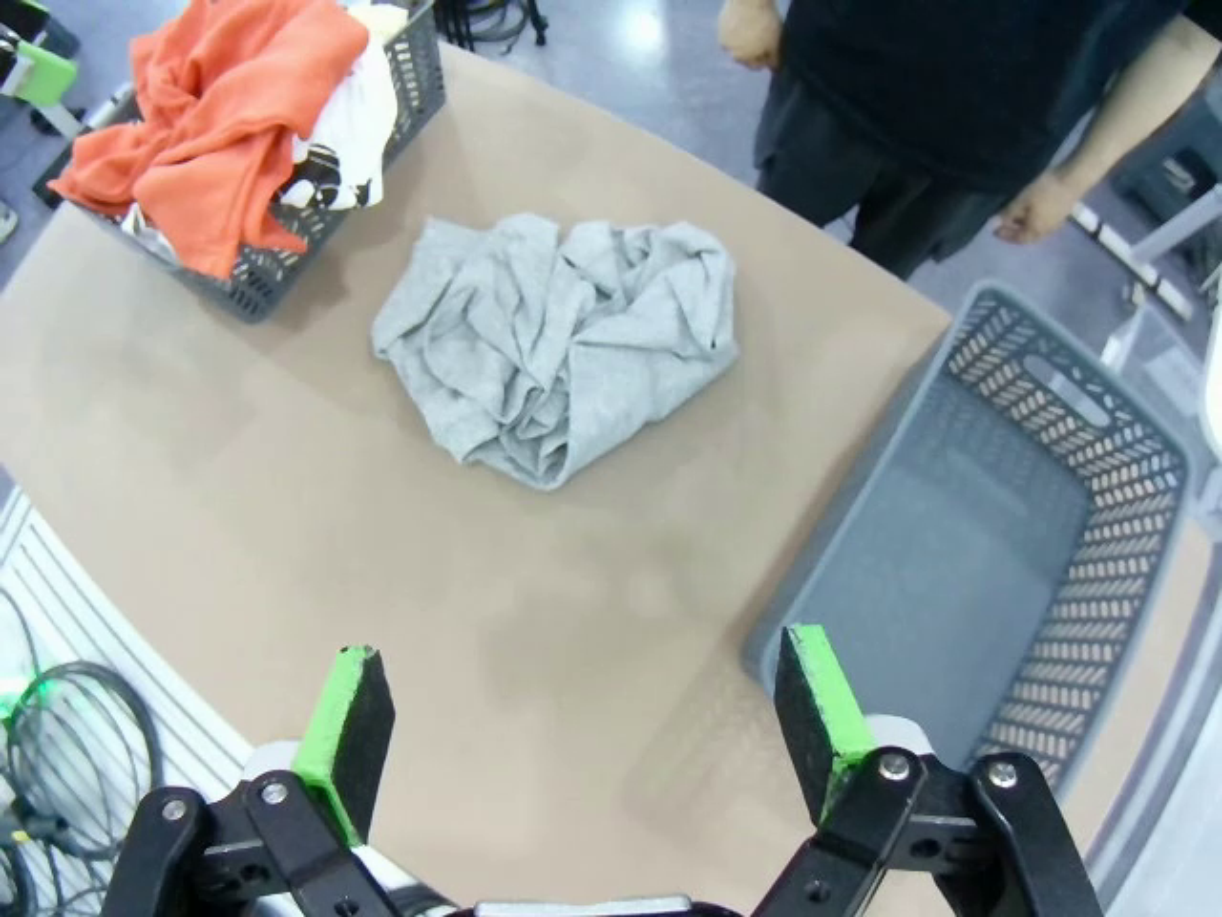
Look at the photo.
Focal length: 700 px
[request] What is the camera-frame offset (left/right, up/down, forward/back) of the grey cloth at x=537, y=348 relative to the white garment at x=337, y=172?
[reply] 13.7 cm right; 12.0 cm down; 4.7 cm forward
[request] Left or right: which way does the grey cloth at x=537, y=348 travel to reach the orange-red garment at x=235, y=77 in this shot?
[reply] left
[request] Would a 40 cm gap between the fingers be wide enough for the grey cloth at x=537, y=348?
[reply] yep
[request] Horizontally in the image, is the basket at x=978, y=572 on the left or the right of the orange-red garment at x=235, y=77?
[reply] right
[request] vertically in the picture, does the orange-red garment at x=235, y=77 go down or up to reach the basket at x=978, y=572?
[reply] down
